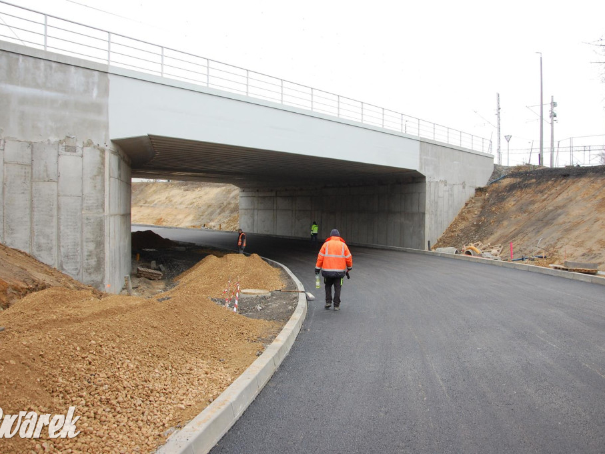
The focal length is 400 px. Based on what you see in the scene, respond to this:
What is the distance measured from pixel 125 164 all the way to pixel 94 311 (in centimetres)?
807

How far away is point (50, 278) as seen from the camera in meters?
8.68

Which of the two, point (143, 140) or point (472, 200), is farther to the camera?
point (472, 200)

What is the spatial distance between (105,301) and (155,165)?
15.4 meters

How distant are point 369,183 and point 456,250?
7496 millimetres

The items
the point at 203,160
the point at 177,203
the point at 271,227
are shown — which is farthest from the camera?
the point at 177,203

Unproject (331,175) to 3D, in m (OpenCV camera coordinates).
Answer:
(1.78, -3.13, 24.63)

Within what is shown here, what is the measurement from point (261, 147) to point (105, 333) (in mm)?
11064

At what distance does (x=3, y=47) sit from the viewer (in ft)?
29.6

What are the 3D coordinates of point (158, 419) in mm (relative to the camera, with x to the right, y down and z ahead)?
(-1271, 1702, 3602)

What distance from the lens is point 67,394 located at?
3521 mm

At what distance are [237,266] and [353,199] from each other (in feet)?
52.2

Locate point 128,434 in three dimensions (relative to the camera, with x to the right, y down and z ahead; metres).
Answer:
(-1.41, 1.68, 3.30)

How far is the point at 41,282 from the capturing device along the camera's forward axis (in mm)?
8003

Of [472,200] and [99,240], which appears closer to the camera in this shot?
[99,240]

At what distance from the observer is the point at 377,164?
19571 millimetres

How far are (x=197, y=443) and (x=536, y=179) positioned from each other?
84.1 feet

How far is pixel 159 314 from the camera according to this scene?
18.4 ft

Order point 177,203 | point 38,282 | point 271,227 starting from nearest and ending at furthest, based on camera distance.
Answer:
point 38,282 < point 271,227 < point 177,203

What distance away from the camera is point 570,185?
21.2m

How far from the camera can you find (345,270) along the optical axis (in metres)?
8.83

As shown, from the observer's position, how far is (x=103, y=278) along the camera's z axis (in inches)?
403

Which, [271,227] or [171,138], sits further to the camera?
[271,227]
